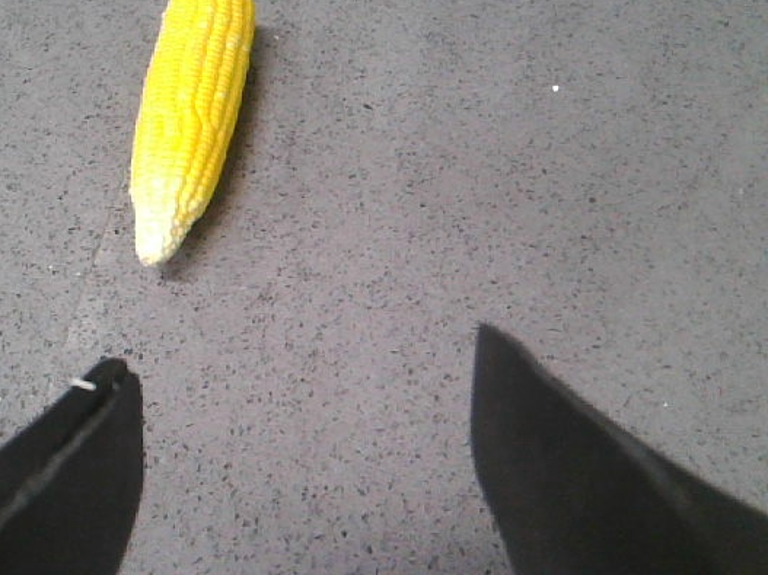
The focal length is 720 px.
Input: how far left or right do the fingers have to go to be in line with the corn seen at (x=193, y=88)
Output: 5.5 centimetres to the left
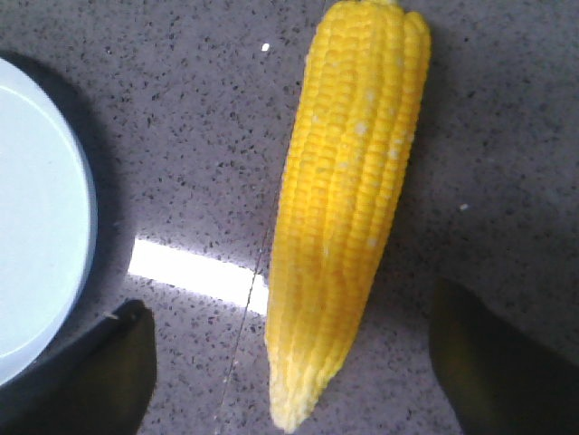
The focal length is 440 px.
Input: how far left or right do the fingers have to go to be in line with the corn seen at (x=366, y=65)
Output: 2.7 centimetres to the right
